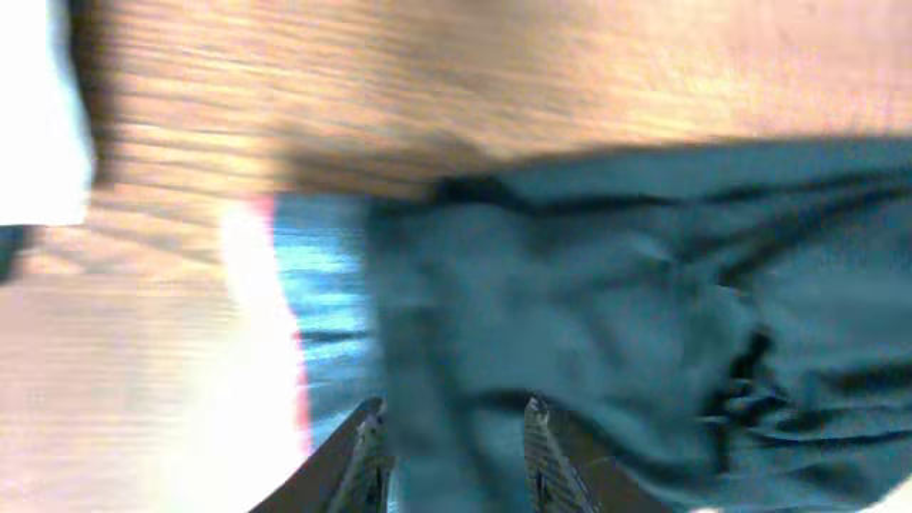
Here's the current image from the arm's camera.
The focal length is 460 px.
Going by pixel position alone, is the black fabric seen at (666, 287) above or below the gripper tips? above
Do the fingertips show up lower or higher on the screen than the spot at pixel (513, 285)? lower
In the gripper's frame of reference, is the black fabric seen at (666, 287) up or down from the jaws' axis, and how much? 54 millimetres down
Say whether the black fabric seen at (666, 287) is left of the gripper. no
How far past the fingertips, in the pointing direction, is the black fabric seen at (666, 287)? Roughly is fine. 149 millimetres
